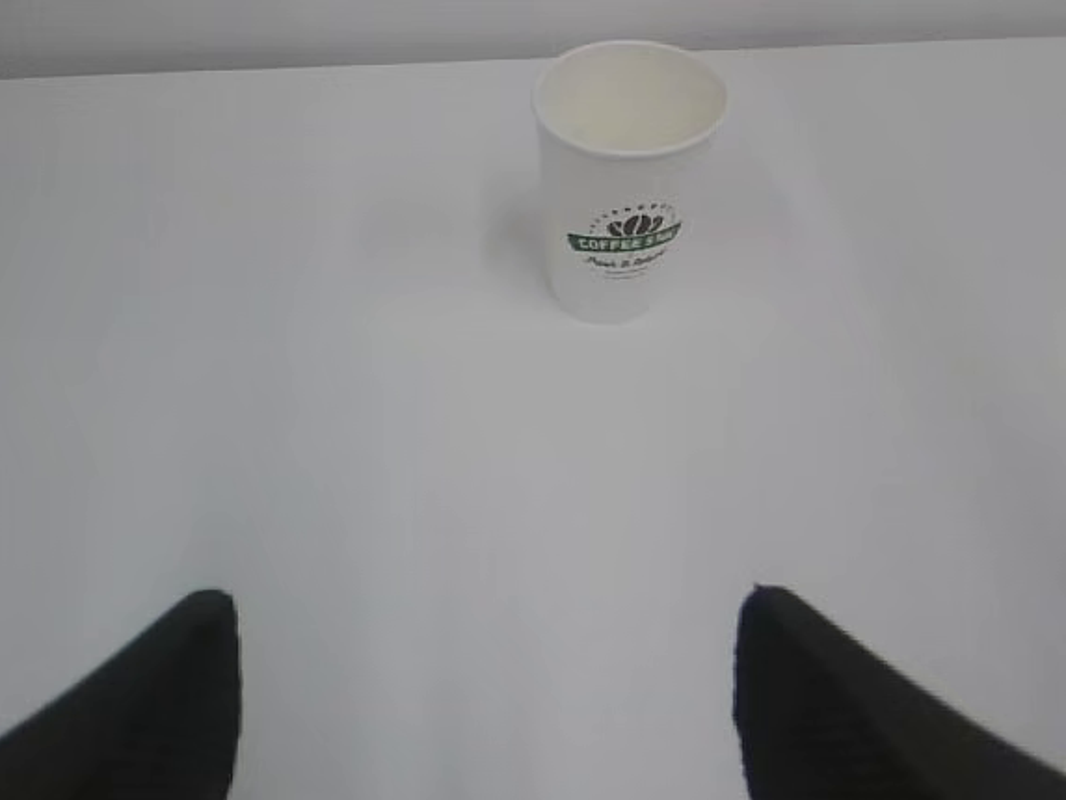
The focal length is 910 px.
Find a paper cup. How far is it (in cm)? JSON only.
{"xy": [629, 175], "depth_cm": 36.3}
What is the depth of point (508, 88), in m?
0.58
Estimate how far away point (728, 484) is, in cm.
38.8
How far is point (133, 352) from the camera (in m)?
0.44
